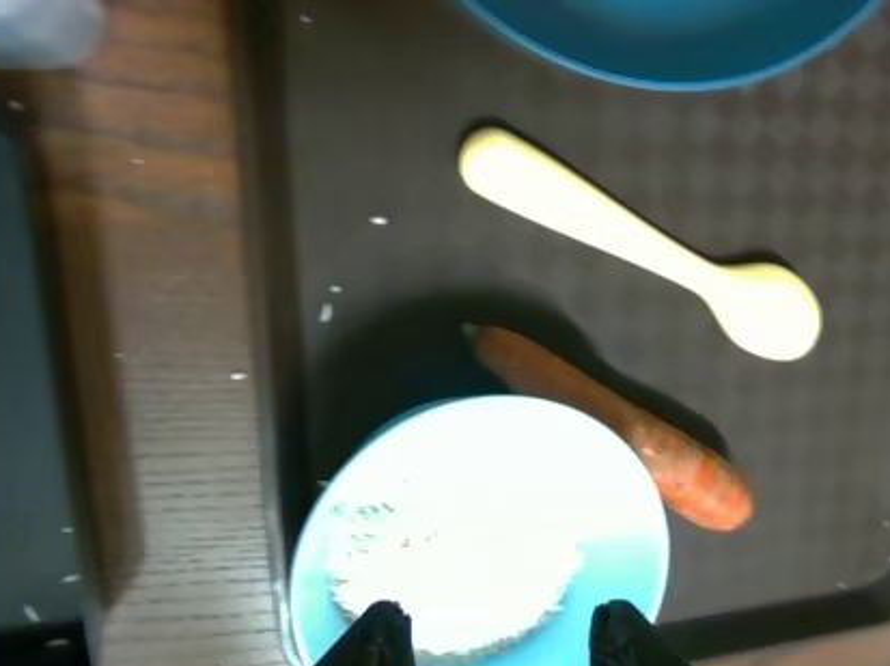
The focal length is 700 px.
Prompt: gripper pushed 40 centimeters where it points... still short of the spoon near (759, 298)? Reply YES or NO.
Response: NO

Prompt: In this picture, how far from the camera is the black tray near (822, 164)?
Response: Around 26.9 centimeters.

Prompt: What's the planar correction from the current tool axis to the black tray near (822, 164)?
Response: 12.7 centimeters right and 3.2 centimeters up in the end effector's frame.

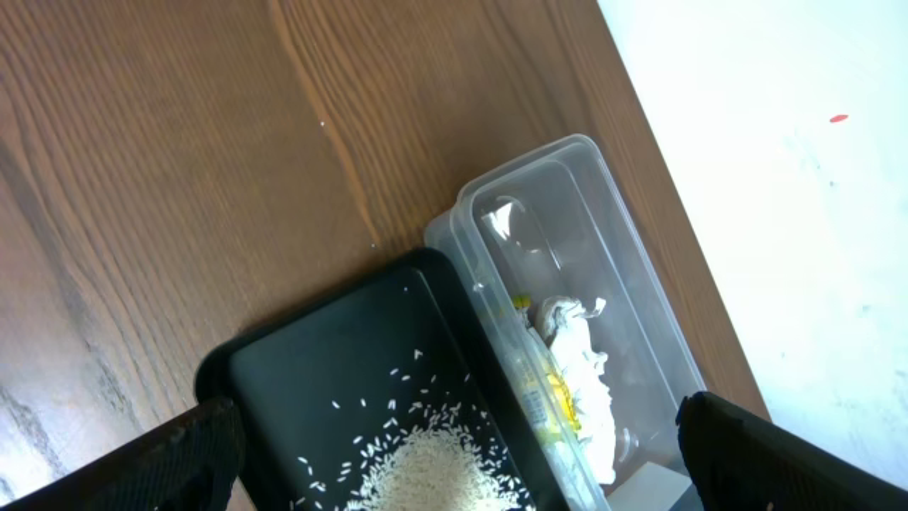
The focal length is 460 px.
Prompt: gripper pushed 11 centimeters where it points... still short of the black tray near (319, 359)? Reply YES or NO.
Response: YES

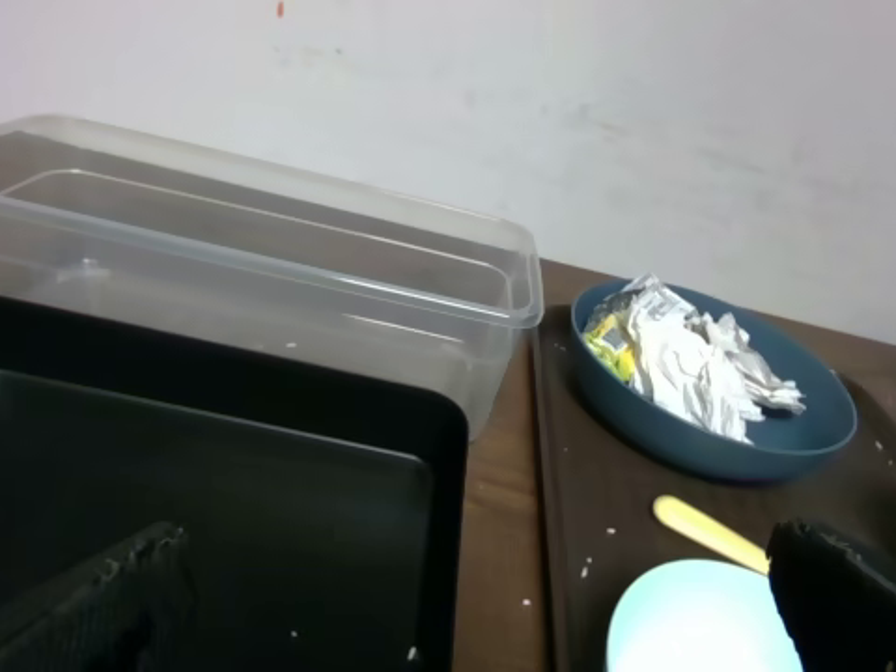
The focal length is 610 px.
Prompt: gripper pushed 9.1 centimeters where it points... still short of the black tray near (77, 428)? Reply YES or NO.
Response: YES

